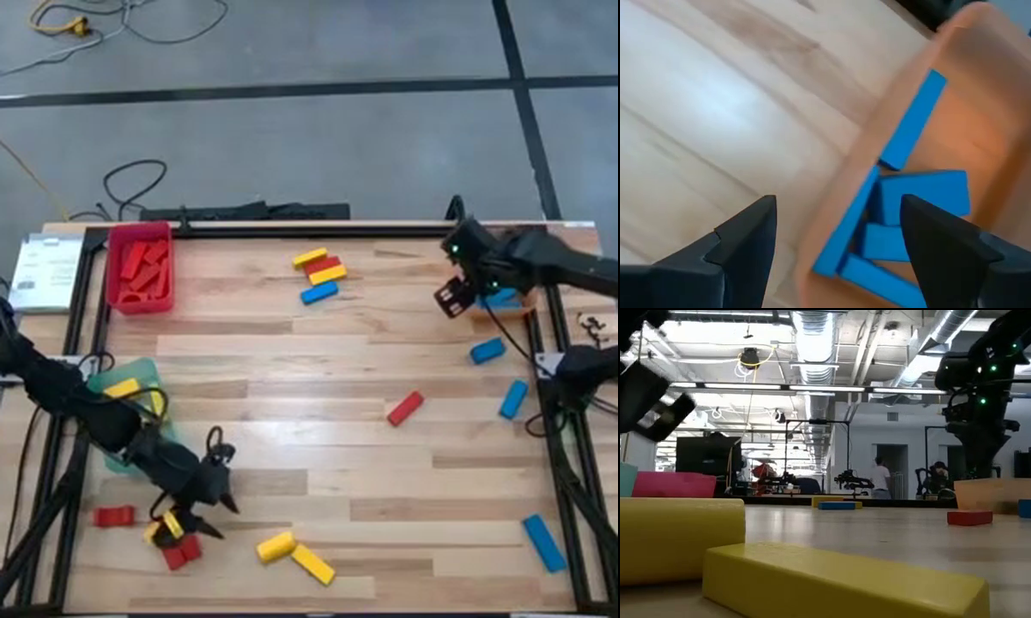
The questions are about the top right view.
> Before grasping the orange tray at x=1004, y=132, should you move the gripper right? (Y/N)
Y.
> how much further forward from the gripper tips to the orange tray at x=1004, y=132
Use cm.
13 cm.
